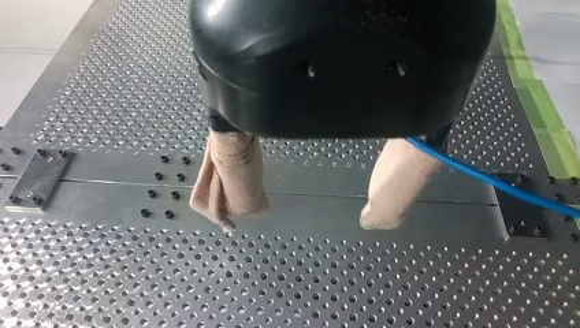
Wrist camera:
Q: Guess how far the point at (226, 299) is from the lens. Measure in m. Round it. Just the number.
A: 0.46
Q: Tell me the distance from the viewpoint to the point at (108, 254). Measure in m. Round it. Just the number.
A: 0.49
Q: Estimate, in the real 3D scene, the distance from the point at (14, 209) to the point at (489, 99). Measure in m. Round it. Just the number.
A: 0.70
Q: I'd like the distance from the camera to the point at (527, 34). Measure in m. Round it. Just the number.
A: 0.78
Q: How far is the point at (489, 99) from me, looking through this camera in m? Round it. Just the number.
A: 0.66
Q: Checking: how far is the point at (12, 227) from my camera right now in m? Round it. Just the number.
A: 0.51
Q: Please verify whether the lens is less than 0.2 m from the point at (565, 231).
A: No.
